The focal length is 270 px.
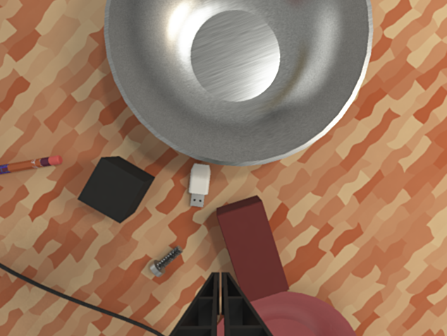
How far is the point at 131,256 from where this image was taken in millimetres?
259

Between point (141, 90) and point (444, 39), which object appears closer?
point (141, 90)

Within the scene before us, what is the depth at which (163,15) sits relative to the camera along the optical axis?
229 mm

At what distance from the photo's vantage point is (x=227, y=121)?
0.242m

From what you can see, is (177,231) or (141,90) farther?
(177,231)

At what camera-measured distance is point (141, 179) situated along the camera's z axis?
0.218m

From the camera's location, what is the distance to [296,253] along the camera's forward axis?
0.262 meters

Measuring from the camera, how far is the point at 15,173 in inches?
9.91

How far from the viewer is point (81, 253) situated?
0.846 feet

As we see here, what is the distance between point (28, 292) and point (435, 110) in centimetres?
42.2

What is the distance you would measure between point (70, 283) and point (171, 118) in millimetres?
187

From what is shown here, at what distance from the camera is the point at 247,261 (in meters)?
0.229

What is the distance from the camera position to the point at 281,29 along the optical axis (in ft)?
0.796

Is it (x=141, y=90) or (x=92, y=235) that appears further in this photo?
(x=92, y=235)

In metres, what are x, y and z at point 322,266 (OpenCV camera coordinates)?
(0.096, 0.095, 0.263)

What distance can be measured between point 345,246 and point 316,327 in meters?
0.082

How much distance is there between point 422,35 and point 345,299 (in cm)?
25.9

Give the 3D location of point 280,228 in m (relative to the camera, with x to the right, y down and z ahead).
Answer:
(0.054, 0.058, 0.260)

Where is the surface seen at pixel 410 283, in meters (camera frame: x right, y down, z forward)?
(0.183, 0.113, 0.266)

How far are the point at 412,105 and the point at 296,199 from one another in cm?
13.9

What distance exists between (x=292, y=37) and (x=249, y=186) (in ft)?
0.457
